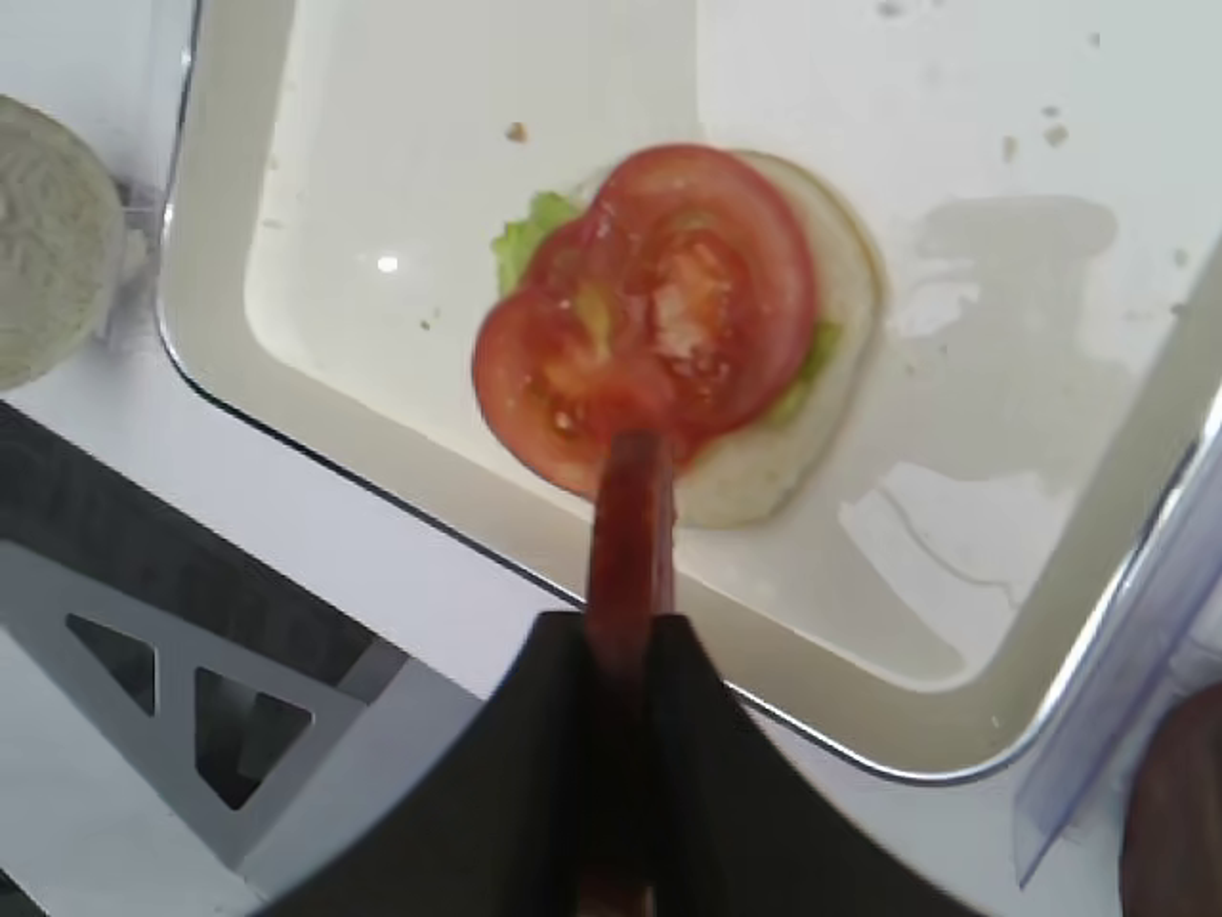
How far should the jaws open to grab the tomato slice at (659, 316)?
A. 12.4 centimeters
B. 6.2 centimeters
B
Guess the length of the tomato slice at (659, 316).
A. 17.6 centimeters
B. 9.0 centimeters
B
